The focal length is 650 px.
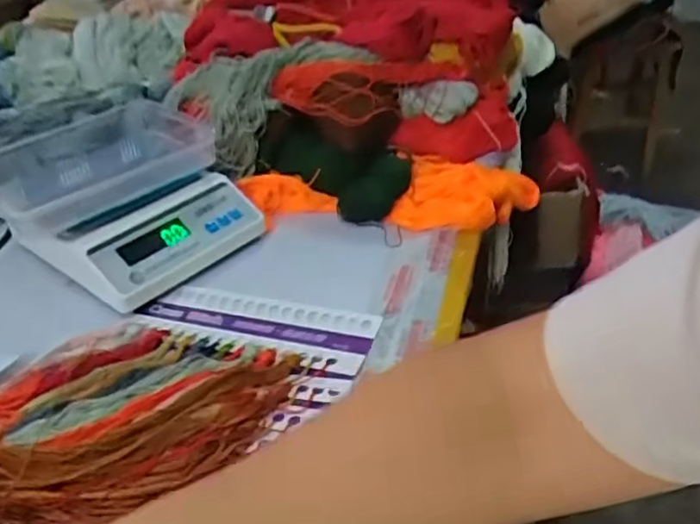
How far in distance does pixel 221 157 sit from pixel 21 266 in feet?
0.82

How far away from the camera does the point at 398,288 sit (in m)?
0.65

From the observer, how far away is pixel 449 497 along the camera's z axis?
288 millimetres

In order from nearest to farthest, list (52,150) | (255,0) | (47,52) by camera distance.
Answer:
1. (52,150)
2. (255,0)
3. (47,52)

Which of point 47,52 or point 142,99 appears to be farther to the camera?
point 47,52

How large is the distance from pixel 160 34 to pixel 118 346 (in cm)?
71.2

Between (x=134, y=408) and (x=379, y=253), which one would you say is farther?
(x=379, y=253)

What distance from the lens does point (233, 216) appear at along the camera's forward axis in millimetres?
710

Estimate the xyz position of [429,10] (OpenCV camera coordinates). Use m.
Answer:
(0.093, -0.293, 0.760)

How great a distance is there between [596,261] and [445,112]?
0.80 metres

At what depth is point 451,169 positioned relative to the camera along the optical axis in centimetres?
74.9

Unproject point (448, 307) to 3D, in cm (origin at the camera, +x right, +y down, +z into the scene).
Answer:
(9.3, 4.3, 61.5)

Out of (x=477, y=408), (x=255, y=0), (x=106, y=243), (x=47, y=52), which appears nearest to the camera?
(x=477, y=408)

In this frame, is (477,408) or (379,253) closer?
(477,408)

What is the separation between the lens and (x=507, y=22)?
785mm

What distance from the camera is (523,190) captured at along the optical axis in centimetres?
74.5

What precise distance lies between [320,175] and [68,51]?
0.59m

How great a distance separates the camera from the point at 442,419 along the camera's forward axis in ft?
0.94

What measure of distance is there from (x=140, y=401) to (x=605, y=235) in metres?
1.14

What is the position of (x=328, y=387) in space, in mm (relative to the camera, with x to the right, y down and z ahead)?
(-18, 104, 538)

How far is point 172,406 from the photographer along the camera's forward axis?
0.49m

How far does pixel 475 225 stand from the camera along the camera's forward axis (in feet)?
2.31

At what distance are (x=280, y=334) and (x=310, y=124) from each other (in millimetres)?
282
